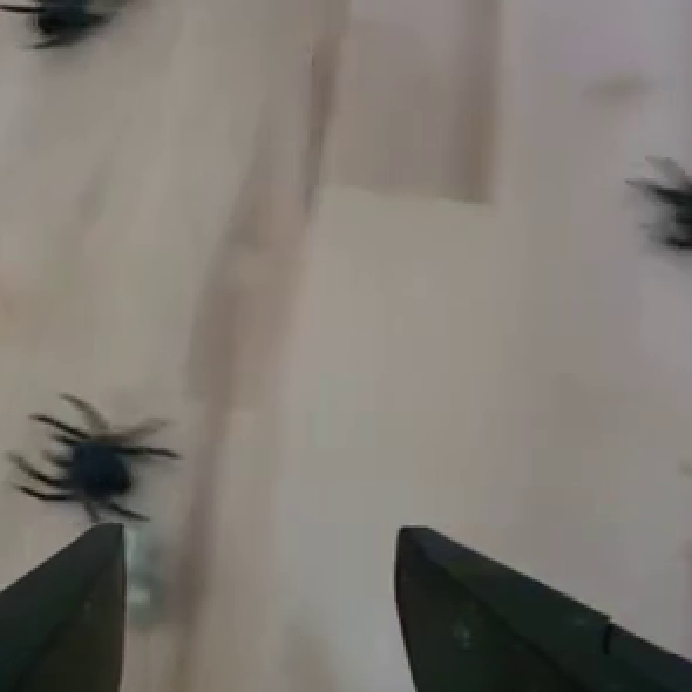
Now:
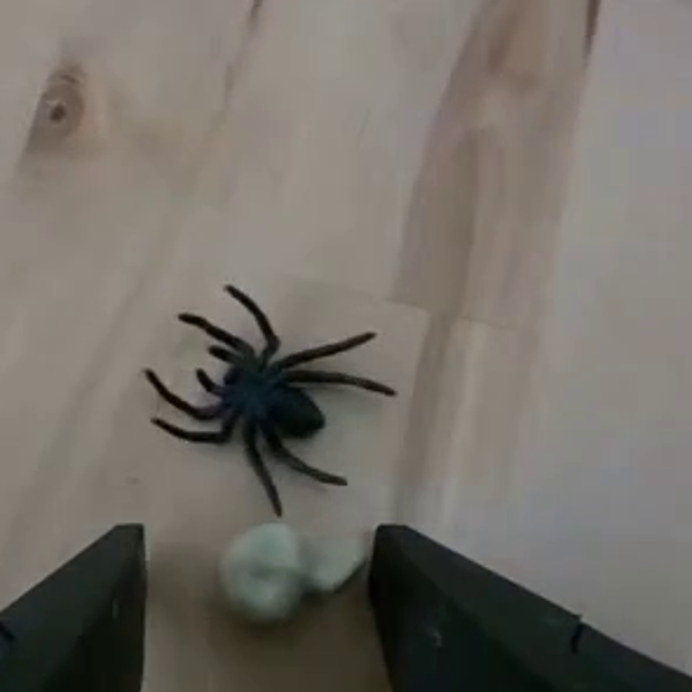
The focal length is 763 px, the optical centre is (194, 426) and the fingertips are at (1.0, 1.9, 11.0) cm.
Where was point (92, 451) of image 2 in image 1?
out of view
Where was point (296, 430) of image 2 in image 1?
[118, 486]
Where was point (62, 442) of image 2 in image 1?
out of view
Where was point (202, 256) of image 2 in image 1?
[50, 377]
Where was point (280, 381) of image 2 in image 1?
[107, 453]
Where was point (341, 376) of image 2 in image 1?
[147, 448]
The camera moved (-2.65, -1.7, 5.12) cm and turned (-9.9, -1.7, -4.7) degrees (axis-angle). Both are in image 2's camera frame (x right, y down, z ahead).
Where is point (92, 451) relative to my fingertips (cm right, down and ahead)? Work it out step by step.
Match in image 1: out of view, so can't triangulate
Estimated depth ~ 11.5 cm
Right of the camera = (x - centre x) * depth / focal length = (92 - 194) * 11.5 / 763 = -1.5 cm
Down from the camera = (y - centre y) * depth / focal length = (451 - 426) * 11.5 / 763 = 0.4 cm
Offset = (right, down, depth) - fingertips = (-1.5, 0.4, 11.5) - (1.0, 1.9, 11.0) = (-2.5, -1.5, 0.5) cm
Is that point where the fingertips would close? maybe
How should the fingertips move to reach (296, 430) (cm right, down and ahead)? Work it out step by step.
Match in image 1: (118, 486)
Lens distortion: small
Corrected for the turn = (118, 486) rotated by (9.9, 1.7, 4.7) degrees = (141, 348)
Disparity in x = 141 - 296 = -155 px
Pixels from centre = 141 - 194 = -53 px
Depth = (focal length * move right - pixels from centre * move ahead) / disparity = (763 * (-2.65) - (-53) * 5.12) / (-155) = (-2021.95 - (-271.36)) / (-155) = -1750.59 / (-155) = 11.3 cm
Right of the camera = (x - centre x) * depth / focal length = (296 - 194) * 11.3 / 763 = 1.5 cm
Down from the camera = (y - centre y) * depth / focal length = (430 - 426) * 11.3 / 763 = 0.1 cm
Offset = (right, down, depth) - fingertips = (1.5, 0.1, 11.3) - (1.0, 1.9, 11.0) = (0.5, -1.8, 0.3) cm
Is that point where the fingertips would close? maybe
